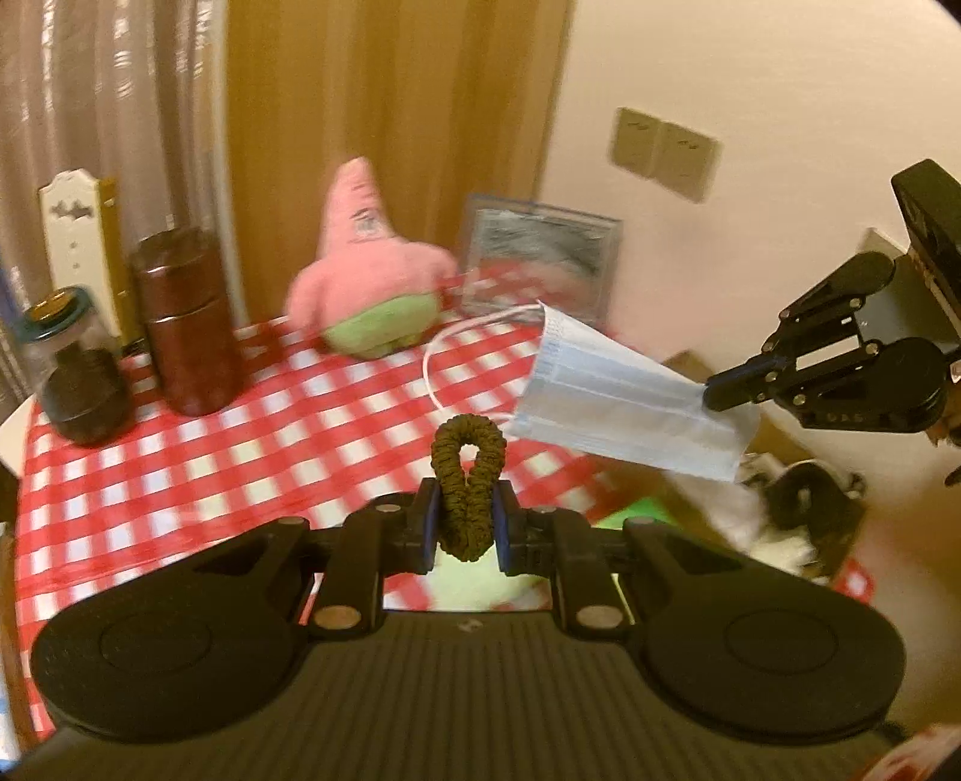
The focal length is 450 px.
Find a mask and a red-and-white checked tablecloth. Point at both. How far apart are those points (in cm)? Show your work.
Mask: pixel (619, 400), depth ≈ 23.3 cm
Red-and-white checked tablecloth: pixel (239, 445), depth ≈ 43.1 cm
Gap across the image ≈ 33.0 cm
Depth gap = 43.1 − 23.3 = 19.8 cm
Straight-line distance = √(gap across the image² + depth gap²) = √(33.0² + 19.8²) = 38.5 cm
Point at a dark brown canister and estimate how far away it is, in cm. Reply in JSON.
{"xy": [185, 325], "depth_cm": 38.5}
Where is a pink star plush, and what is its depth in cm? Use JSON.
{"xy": [366, 283], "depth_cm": 48.9}
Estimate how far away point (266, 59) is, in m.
0.38
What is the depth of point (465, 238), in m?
0.59
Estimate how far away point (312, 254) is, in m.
0.58
